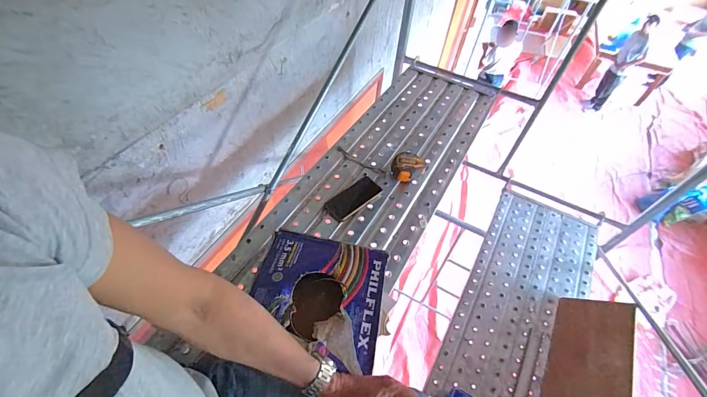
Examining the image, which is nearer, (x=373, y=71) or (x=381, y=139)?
(x=381, y=139)

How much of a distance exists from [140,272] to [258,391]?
12.29 inches

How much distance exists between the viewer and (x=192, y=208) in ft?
2.344

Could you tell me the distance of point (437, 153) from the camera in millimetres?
1042

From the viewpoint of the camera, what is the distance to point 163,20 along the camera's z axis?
70.7cm

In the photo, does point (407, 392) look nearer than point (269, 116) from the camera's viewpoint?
Yes

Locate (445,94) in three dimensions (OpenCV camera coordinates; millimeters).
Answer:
(342, -386, 1230)

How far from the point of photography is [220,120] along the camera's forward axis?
0.973 metres

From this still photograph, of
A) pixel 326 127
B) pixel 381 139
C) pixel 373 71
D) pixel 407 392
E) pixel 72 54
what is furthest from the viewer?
pixel 373 71

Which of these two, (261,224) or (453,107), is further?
(453,107)

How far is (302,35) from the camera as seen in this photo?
3.767ft

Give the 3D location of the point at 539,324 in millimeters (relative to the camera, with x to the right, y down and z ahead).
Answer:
(646, 439, 1149)

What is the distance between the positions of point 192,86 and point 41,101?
0.311 meters

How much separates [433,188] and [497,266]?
539 millimetres

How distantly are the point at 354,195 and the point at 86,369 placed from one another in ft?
2.437

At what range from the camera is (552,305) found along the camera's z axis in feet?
3.895

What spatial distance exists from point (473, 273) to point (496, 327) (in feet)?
0.665

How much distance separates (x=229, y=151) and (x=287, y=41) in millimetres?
409

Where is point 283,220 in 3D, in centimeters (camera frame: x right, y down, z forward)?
(-18.6, 5.8, 88.1)

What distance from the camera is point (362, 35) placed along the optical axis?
151.2 centimetres

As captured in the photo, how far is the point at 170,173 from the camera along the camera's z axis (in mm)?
891

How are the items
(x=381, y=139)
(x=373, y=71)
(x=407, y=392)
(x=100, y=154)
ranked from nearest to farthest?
(x=407, y=392) < (x=100, y=154) < (x=381, y=139) < (x=373, y=71)

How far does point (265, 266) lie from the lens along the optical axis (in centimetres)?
70.7
